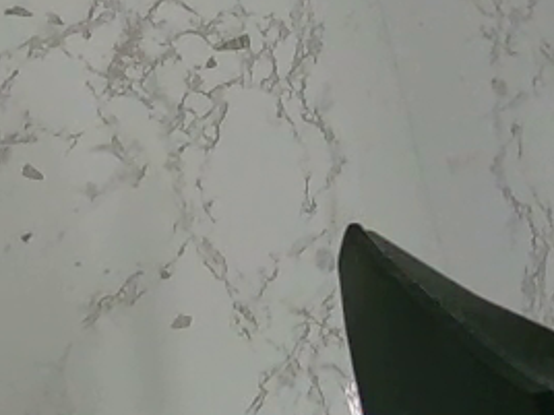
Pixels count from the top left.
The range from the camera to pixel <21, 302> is 37 centimeters.
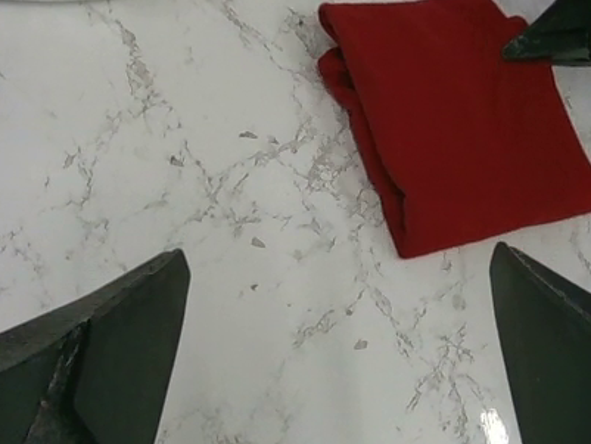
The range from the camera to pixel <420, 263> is 46 centimeters.
